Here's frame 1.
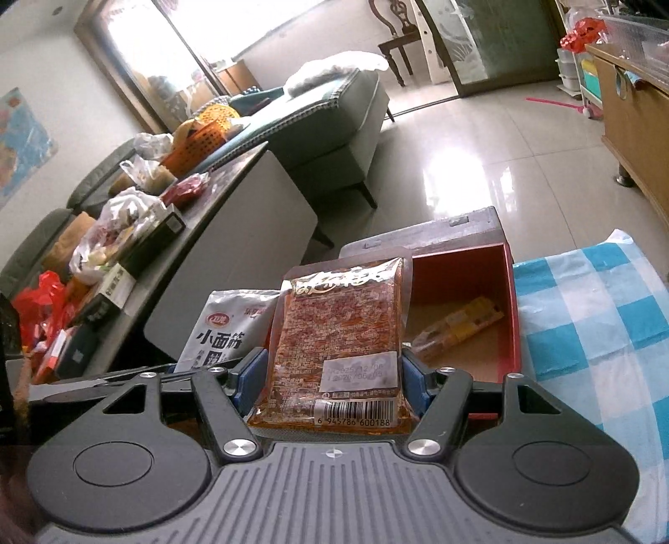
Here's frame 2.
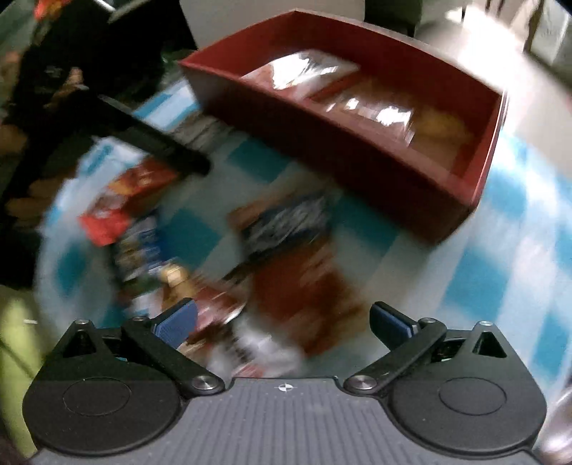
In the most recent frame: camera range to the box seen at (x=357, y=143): 0.167 m.
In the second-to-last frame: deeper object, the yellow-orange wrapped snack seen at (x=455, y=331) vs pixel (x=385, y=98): Pixel (x=385, y=98).
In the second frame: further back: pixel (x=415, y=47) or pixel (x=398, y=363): Pixel (x=415, y=47).
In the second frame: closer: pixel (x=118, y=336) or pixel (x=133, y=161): Pixel (x=118, y=336).
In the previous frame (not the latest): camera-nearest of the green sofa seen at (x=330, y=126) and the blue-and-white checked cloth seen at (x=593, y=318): The blue-and-white checked cloth.
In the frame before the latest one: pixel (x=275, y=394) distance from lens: 0.126 m.
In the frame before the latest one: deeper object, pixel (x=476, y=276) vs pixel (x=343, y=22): Pixel (x=343, y=22).
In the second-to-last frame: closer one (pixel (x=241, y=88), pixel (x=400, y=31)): Pixel (x=400, y=31).
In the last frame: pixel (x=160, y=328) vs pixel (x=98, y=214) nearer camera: Pixel (x=160, y=328).
